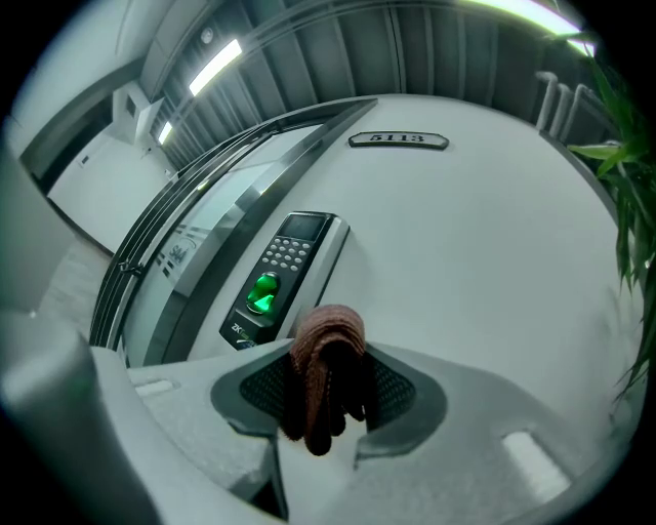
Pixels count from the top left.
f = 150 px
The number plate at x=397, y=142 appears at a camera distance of 30.9 cm.
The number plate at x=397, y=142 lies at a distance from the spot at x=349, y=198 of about 24.6 cm.
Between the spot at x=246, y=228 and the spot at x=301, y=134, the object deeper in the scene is the spot at x=301, y=134.
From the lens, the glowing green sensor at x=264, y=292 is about 14.3 cm away.
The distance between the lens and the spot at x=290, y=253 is 16.1 cm.
